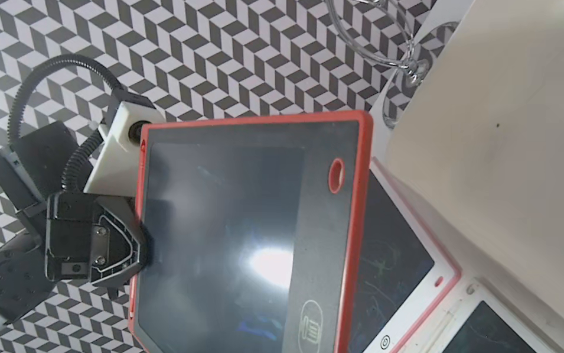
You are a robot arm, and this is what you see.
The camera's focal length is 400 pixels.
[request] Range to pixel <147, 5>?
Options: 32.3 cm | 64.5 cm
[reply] 64.5 cm
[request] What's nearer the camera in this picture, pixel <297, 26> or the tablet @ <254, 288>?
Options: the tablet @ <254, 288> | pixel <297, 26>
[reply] the tablet @ <254, 288>
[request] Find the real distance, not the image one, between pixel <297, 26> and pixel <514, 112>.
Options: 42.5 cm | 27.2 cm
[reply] 42.5 cm
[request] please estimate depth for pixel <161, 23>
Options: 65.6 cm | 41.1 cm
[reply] 65.6 cm
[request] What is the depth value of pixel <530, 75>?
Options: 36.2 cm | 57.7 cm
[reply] 36.2 cm
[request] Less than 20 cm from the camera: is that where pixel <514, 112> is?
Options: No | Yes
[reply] No
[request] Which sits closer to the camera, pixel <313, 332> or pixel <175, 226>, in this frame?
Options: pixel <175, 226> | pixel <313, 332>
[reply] pixel <313, 332>
